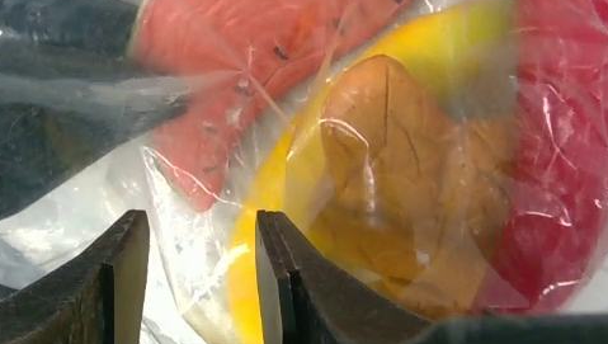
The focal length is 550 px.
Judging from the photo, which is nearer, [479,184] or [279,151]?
[479,184]

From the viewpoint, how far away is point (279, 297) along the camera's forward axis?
100 mm

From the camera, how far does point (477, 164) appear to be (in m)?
0.160

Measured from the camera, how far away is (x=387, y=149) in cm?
16.2

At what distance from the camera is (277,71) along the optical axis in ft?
0.596

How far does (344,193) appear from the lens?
0.170 m

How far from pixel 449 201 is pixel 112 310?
0.102m

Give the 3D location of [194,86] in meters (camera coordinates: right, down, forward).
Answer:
(-0.038, -0.029, 0.185)

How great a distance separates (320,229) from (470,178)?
46 mm

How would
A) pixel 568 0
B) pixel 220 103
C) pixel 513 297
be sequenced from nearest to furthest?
pixel 568 0
pixel 513 297
pixel 220 103

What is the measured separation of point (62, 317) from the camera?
0.073 meters

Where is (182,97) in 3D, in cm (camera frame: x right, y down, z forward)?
(-4.2, -2.6, 18.6)

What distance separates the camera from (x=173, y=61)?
18.2 cm

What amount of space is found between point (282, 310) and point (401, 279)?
76mm

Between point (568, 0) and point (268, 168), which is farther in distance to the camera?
point (268, 168)

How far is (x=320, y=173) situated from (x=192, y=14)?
67 mm

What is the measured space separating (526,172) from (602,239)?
29 mm

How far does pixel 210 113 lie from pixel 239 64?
0.021 m

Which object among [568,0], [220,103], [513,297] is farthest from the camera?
[220,103]

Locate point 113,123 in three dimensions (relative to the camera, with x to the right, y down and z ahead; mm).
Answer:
(-66, -17, 183)

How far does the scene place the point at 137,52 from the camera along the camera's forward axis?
0.595 ft

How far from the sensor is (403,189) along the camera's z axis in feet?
0.537
